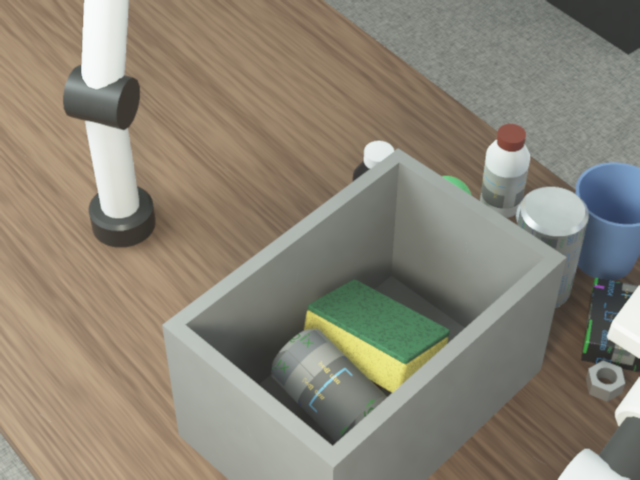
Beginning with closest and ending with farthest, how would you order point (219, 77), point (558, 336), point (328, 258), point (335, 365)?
1. point (335, 365)
2. point (328, 258)
3. point (558, 336)
4. point (219, 77)

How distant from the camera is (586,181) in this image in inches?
50.22

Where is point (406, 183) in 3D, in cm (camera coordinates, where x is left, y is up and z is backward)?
(-8.3, 5.4, -118.7)

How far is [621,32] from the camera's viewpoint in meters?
2.806

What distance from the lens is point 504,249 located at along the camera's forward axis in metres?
1.132

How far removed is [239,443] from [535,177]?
1.709 feet

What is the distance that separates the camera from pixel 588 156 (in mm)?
2607

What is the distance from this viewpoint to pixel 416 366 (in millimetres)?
1108

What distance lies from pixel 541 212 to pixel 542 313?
0.381 ft

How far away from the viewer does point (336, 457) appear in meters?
0.958

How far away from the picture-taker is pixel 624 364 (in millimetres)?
1217

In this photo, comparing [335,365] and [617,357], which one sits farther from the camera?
[617,357]

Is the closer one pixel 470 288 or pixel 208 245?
pixel 470 288

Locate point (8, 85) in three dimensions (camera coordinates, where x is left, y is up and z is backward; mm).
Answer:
(380, 188, -1506)

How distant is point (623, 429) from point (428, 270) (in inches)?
12.85

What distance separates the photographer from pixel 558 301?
4.143 ft

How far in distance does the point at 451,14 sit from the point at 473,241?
6.083 feet
